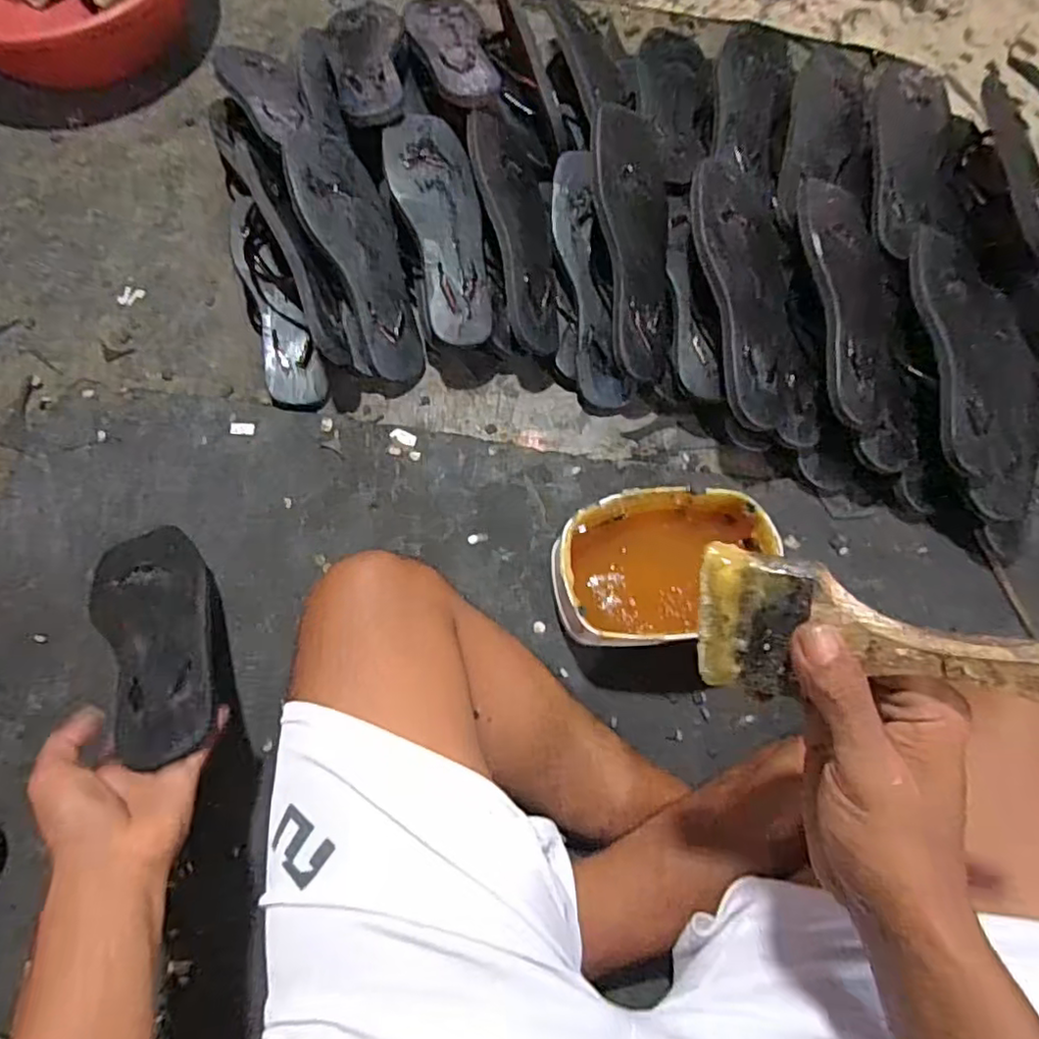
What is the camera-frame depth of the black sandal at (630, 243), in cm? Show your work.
Edges: (619, 104), (654, 384)
True size across the line of sight ≈ 28.1 cm
Apparent size = √((654 - 619)² + (384 - 104)²) = 282 px
Focal length ≈ 640 px
Depth = focal length × true size / apparent size = 640 × 28.1 / 282 = 63.8 cm
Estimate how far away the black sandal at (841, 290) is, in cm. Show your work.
Edges: (822, 179), (869, 433)
True size across the line of sight ≈ 24.9 cm
Apparent size = √((869 - 822)² + (433 - 179)²) = 258 px
Depth = focal length × true size / apparent size = 640 × 24.9 / 258 = 61.8 cm
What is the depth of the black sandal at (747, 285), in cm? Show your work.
Edges: (719, 158), (781, 441)
True size across the line of sight ≈ 28.1 cm
Apparent size = √((781 - 719)² + (441 - 158)²) = 290 px
Depth = focal length × true size / apparent size = 640 × 28.1 / 290 = 62.0 cm
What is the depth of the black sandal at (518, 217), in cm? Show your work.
Edges: (491, 107), (550, 357)
True size across the line of sight ≈ 27.1 cm
Apparent size = √((550 - 491)² + (357 - 107)²) = 257 px
Depth = focal length × true size / apparent size = 640 × 27.1 / 257 = 67.5 cm
